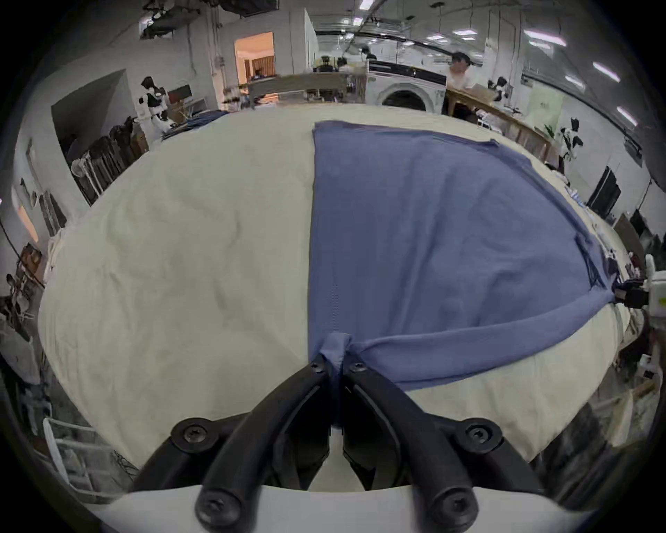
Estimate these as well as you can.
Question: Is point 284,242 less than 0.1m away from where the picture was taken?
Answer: nope

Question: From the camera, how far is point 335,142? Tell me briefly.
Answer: Roughly 0.283m from the viewpoint.

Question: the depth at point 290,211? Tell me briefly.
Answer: Looks like 0.182m.

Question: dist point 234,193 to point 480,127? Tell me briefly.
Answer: My estimate is 1.296m.

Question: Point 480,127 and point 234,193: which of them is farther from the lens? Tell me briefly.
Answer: Point 480,127 is further.

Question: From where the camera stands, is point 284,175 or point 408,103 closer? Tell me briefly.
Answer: Point 284,175, it seems.

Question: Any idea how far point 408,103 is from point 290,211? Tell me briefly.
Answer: It's about 1.524m.

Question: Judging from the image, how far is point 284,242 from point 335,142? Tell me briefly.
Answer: 0.226m or so.

